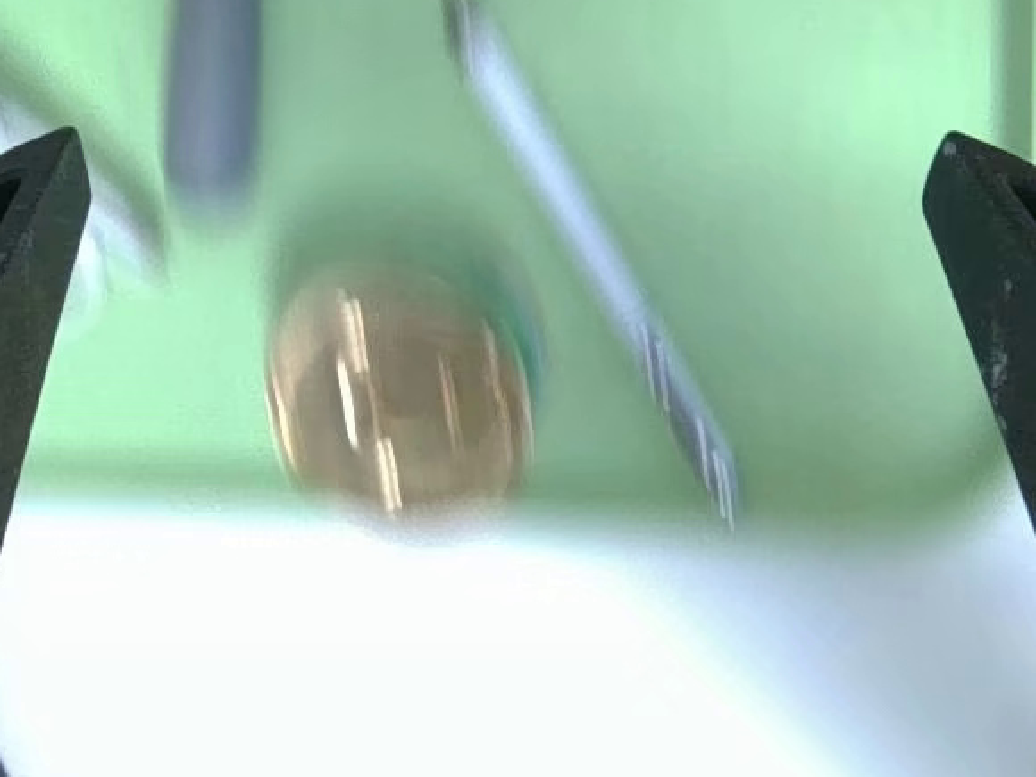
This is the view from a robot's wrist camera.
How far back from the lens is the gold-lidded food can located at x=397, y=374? It's about 27.7 cm away.
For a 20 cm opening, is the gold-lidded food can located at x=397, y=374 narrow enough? yes
